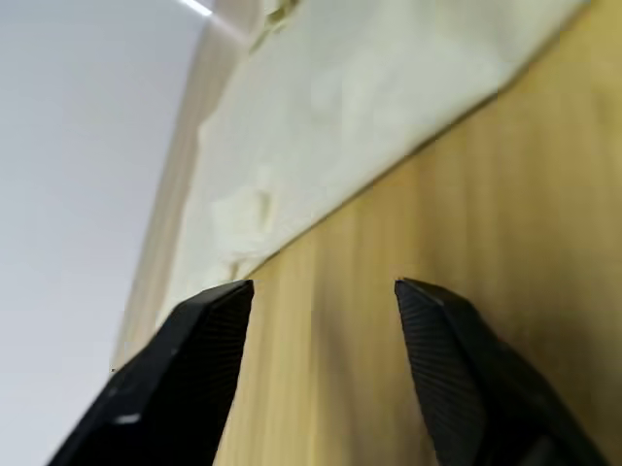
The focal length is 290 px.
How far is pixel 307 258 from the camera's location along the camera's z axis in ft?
0.57

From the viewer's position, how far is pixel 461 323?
0.207ft

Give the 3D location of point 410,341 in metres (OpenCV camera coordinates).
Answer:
(0.026, 0.025, 0.080)

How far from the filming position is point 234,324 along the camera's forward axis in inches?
3.18

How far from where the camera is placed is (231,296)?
79 mm

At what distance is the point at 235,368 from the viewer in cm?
8.3

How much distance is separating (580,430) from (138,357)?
0.08 meters

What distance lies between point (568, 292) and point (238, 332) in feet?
0.30

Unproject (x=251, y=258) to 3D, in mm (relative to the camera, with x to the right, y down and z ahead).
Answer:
(-47, 6, 216)

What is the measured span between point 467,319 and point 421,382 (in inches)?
0.96

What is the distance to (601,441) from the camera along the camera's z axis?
0.07 metres

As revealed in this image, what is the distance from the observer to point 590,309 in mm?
76

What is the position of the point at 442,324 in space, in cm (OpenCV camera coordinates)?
(2.8, 1.6, 6.5)

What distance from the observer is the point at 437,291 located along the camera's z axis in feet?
0.25

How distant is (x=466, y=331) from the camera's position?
6.1 cm
